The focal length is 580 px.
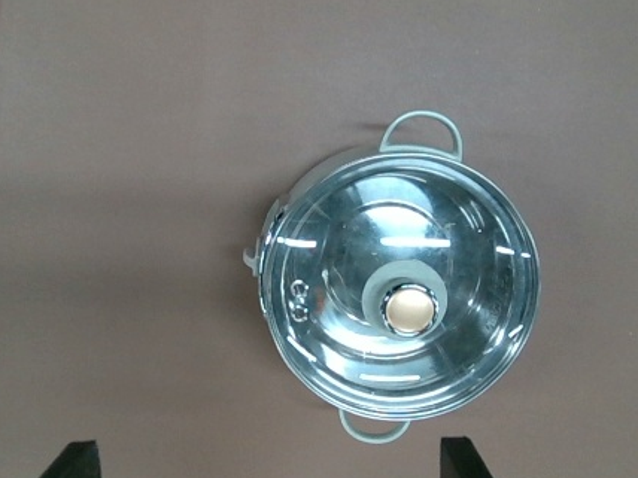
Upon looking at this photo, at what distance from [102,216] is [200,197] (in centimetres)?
11.1

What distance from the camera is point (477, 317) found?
554 millimetres

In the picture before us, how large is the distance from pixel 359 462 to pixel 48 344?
1.265 feet

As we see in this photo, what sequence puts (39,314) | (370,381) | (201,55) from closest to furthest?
(370,381) < (201,55) < (39,314)

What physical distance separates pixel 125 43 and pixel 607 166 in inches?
20.59

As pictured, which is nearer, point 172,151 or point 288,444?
point 172,151

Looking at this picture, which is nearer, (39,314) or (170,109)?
(170,109)

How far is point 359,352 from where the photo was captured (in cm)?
58.6

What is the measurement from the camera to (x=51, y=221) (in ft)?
2.05

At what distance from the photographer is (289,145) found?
61.1 centimetres

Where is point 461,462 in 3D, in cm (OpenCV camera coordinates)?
(3.3, 5.1, 13.3)

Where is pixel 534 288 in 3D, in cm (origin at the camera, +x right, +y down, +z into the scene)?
(19.0, 4.3, 51.2)

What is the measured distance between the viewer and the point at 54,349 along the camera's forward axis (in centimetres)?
65.1

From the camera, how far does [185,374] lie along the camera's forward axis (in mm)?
658

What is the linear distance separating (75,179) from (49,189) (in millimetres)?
31

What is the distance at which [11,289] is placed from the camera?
63.8 centimetres

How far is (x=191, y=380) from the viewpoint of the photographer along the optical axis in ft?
2.16

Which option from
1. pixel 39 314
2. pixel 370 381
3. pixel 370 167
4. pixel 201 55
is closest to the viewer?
pixel 370 167

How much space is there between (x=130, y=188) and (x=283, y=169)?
0.17 metres

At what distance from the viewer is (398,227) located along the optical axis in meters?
0.60

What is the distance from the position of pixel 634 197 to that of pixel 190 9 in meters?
0.51

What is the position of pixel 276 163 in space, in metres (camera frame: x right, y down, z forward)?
(-0.046, -0.081, 0.615)

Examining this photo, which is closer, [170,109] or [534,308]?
[534,308]
